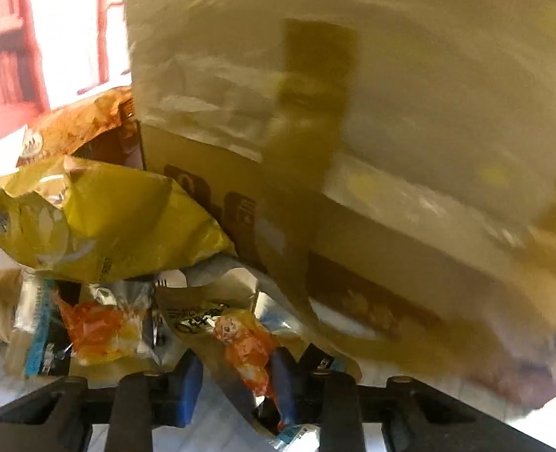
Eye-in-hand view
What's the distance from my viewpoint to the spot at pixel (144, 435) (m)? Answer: 0.06 metres
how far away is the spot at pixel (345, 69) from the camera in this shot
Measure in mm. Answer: 125 millimetres
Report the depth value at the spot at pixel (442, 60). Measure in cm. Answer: 10 centimetres
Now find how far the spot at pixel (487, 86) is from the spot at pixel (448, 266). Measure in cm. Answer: 8 centimetres
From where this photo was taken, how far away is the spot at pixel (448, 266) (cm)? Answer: 14 centimetres
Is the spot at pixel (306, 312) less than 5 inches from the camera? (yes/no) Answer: No
